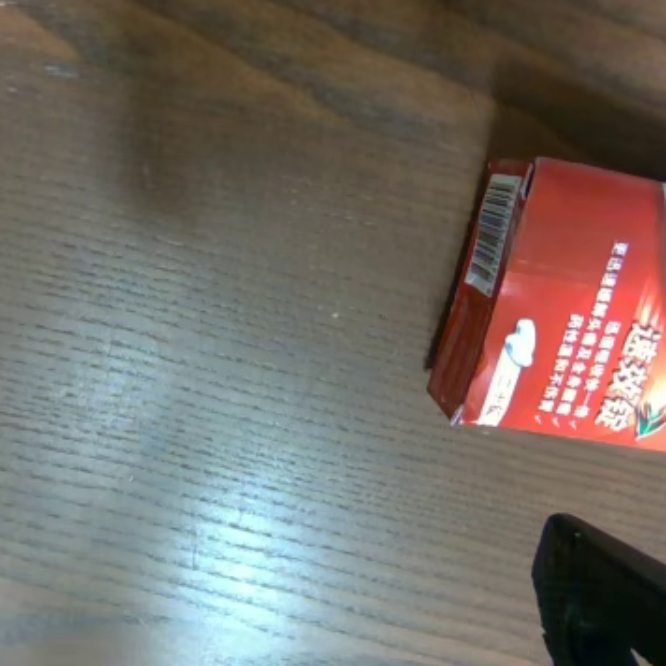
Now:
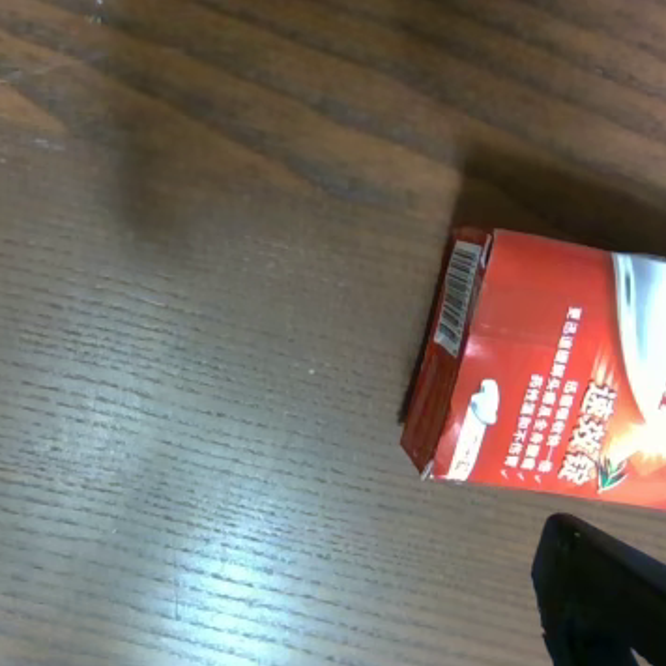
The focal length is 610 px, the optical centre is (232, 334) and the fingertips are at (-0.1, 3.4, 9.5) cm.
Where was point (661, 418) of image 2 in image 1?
out of view
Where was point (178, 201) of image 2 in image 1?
[197, 133]
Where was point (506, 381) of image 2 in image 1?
[544, 321]
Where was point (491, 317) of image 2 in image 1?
[530, 252]
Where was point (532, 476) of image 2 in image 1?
[567, 421]
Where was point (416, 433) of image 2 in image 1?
[444, 378]
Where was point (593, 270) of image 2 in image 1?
[643, 202]
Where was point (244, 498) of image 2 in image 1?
[263, 447]
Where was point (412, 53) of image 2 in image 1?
out of view
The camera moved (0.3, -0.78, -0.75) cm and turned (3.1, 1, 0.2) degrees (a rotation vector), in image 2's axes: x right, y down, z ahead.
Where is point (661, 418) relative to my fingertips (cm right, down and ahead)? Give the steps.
Same point in image 1: out of view, so can't triangulate
Depth ≈ 16.3 cm
Right of the camera = (x - centre x) × depth / focal length = (661 - 232) × 16.3 / 610 = 11.5 cm
Down from the camera = (y - centre y) × depth / focal length = (418 - 334) × 16.3 / 610 = 2.2 cm
From the fingertips = (right, down, depth) - fingertips = (11.5, 2.2, 16.3) - (-0.1, 3.4, 9.5) = (11.6, -1.2, 6.8) cm
Between the fingers? no
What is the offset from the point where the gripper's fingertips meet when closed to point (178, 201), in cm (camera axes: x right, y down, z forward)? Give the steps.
Same point in image 1: (197, 133)
Lens distortion: small
Corrected for the turn = (197, 133) rotated by (-3.1, -1, -0.2) degrees = (186, 169)
Disparity in y = 169 - 201 = -32 px
Pixels from centre = 169 - 334 = -165 px
Depth = (focal length × move down - pixels from centre × move ahead) / disparity = (610 × (-0.78) - (-165) × (-0.75)) / (-32) = (-475.8 - 123.75) / (-32) = -599.55 / (-32) = 18.7 cm
Right of the camera = (x - centre x) × depth / focal length = (178 - 232) × 18.7 / 610 = -1.7 cm
Down from the camera = (y - centre y) × depth / focal length = (201 - 334) × 18.7 / 610 = -4.1 cm
From the fingertips = (right, down, depth) - fingertips = (-1.7, -4.1, 18.7) - (-0.1, 3.4, 9.5) = (-1.6, -7.5, 9.2) cm
Between the fingers? no
